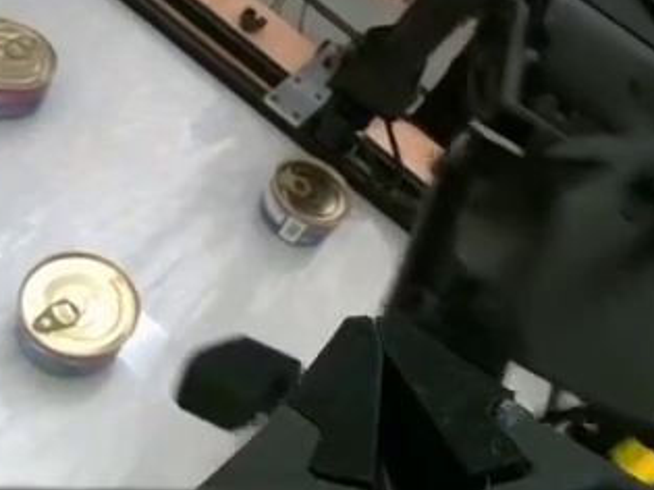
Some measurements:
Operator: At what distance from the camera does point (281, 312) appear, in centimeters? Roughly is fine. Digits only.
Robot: 62
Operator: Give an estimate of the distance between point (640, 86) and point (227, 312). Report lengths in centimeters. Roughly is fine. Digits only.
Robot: 41
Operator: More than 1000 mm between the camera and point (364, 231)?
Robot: No
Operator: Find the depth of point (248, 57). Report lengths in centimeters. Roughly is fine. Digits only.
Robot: 79
